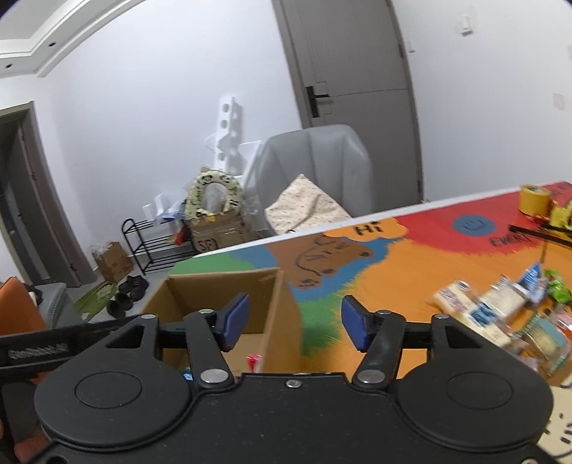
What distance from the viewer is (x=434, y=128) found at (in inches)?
59.51

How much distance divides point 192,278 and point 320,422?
291 millimetres

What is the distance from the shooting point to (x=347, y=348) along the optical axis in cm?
28.8

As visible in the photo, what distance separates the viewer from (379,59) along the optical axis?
5.137 ft

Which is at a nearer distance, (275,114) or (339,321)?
(339,321)

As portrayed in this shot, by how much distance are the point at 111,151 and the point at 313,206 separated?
189.1cm

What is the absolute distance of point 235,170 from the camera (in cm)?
187.1

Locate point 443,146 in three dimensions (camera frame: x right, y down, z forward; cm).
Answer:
(97.4, -58.1, 147.8)

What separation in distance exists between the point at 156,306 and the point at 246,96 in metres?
1.793

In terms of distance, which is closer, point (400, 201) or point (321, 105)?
point (321, 105)

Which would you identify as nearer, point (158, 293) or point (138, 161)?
point (158, 293)

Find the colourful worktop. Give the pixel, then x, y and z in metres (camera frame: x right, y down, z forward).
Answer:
(410, 271), at (0.181, 0.054, 0.384)

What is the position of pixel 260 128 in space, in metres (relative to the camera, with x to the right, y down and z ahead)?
(-0.238, -0.775, 1.814)

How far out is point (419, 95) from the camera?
1.566 m

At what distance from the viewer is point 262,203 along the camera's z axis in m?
1.079

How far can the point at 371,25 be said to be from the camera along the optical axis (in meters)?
1.443

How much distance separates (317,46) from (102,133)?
1.869 metres

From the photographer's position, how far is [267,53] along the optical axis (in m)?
1.564
